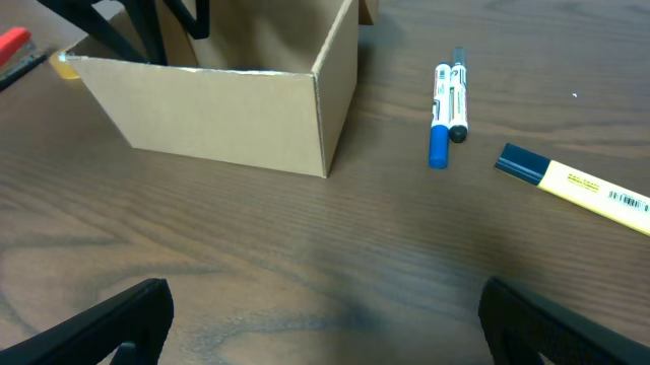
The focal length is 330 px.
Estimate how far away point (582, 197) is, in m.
0.231
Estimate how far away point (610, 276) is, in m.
0.206
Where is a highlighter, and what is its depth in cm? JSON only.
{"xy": [607, 199], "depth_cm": 22.6}
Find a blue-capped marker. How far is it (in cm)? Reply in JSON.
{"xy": [439, 143], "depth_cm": 26.9}
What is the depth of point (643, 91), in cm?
31.1
